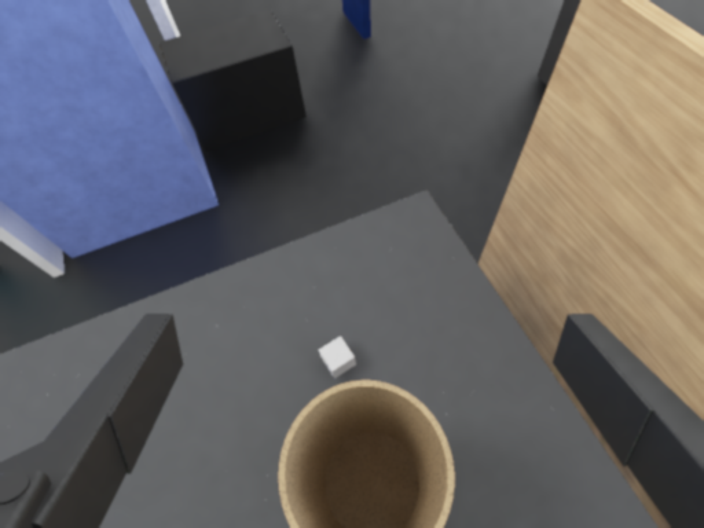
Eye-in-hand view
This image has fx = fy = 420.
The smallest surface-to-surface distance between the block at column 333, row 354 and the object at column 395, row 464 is 2.3 in.
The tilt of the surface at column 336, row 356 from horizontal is 1°.
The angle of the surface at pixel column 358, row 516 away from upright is 90°.
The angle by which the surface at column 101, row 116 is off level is 90°.
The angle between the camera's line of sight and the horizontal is 60°.
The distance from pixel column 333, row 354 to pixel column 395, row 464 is 4.7 in.
